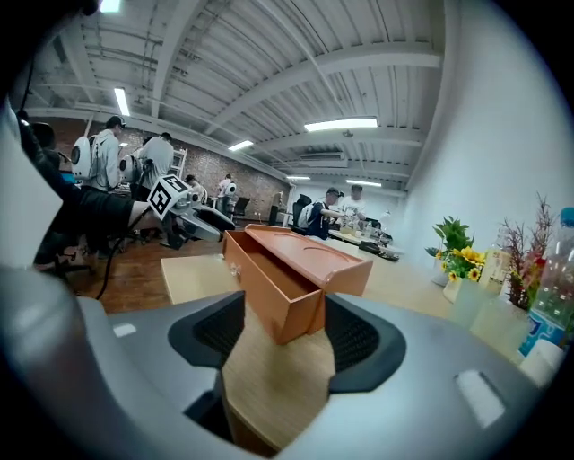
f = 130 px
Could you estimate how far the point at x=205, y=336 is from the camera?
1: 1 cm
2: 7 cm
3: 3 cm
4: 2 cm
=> 2
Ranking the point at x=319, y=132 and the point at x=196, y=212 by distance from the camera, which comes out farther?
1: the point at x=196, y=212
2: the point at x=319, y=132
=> 2
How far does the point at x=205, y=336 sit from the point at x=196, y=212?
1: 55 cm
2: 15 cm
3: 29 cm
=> 3
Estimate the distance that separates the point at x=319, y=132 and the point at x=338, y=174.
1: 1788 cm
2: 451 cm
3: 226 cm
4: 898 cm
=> 3
